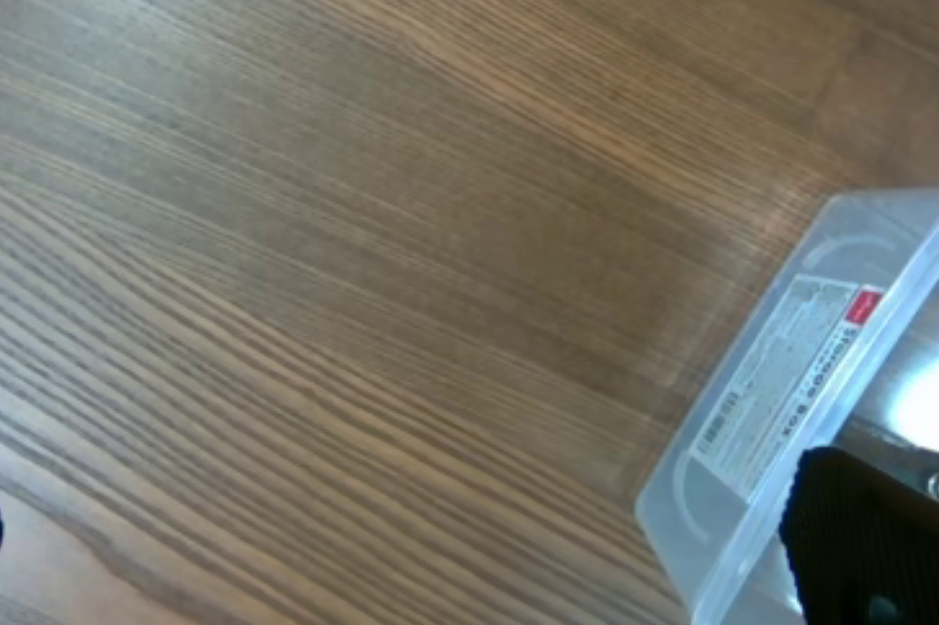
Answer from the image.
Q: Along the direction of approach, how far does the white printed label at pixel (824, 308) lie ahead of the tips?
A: 6.7 in
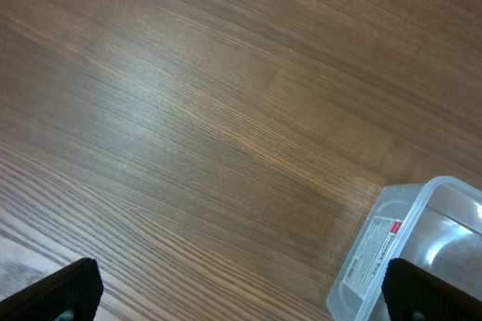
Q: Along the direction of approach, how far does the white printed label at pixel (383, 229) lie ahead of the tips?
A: 6.9 in
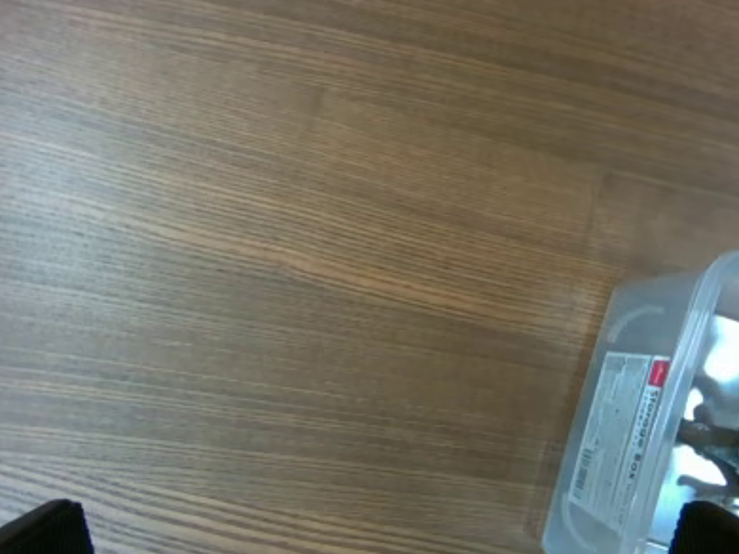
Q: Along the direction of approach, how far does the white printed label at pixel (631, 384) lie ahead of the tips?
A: 6.9 in
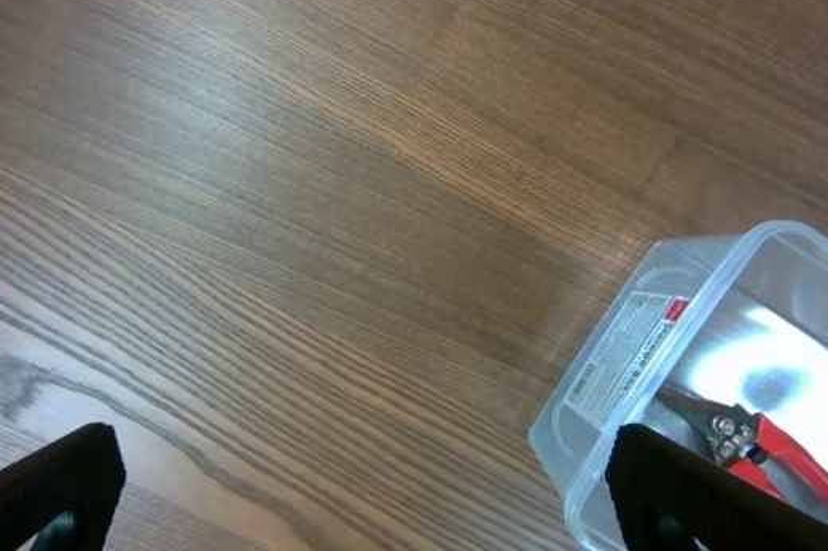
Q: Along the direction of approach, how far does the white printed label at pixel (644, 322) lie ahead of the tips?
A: 6.6 in
